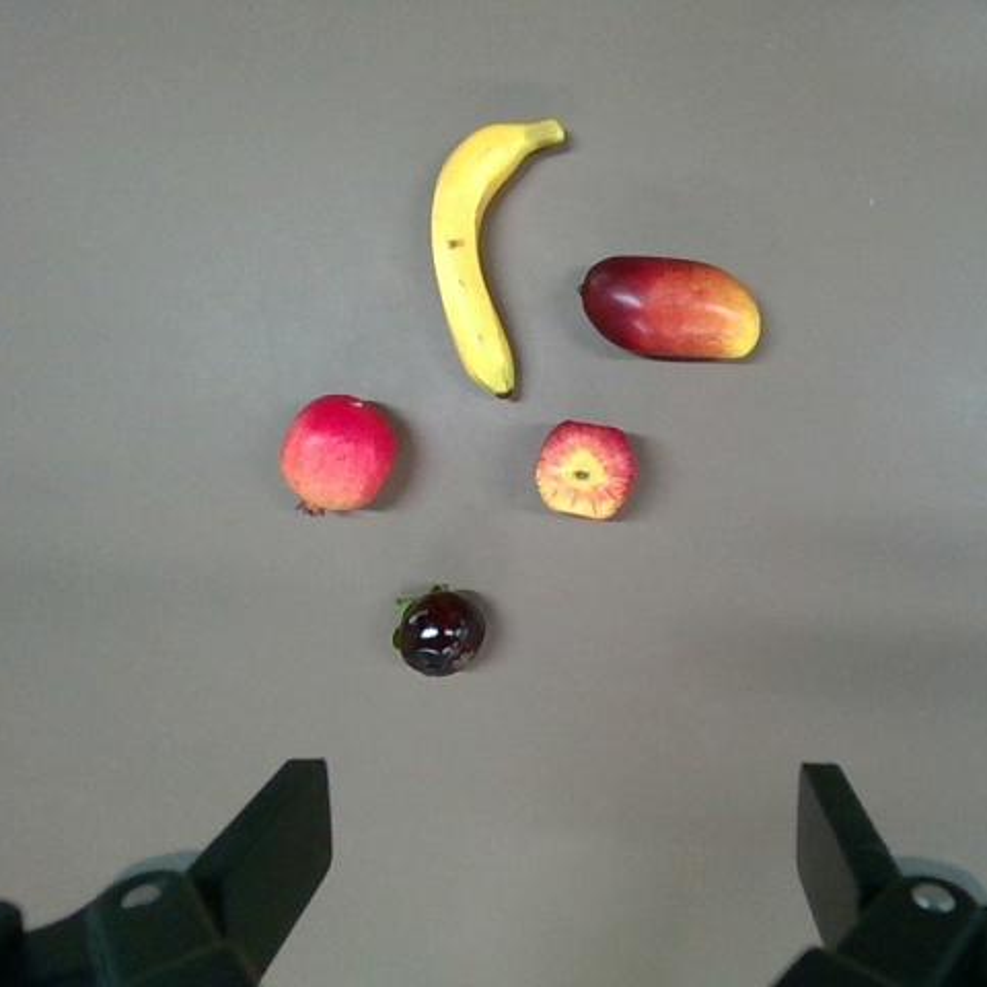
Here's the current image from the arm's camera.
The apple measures 7 cm across.
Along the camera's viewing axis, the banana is 54 cm out.
